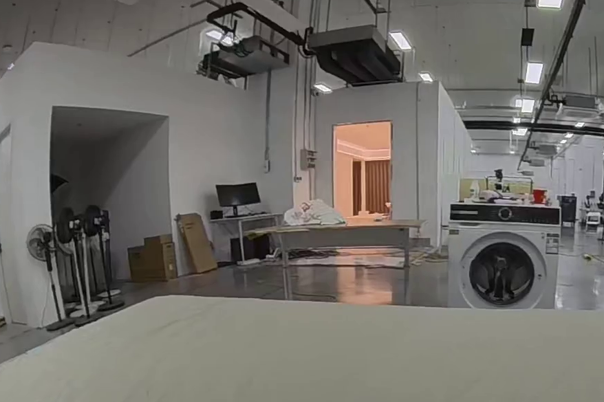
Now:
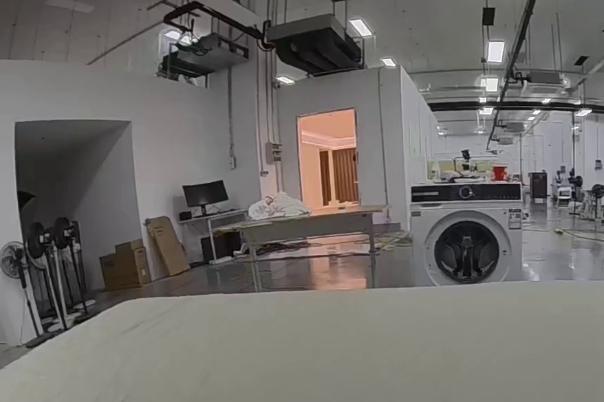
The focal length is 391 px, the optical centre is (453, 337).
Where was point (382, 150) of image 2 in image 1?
[416, 164]
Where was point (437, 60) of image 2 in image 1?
[474, 77]
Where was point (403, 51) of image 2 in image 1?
[441, 67]
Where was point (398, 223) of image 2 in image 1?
[428, 239]
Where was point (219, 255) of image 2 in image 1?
[247, 257]
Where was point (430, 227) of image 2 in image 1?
[467, 246]
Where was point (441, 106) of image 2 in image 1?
[475, 124]
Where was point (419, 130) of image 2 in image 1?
[453, 146]
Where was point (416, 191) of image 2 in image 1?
[455, 209]
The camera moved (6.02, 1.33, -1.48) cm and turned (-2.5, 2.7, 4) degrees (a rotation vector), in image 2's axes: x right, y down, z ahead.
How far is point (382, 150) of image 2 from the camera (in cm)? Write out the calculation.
Same point in image 1: (416, 164)
Lens distortion: too large to triangulate
Depth by eye ~ 630.8 cm
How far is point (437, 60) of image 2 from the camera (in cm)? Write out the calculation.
Same point in image 1: (474, 77)
Lens distortion: too large to triangulate
Depth by eye ~ 735.9 cm
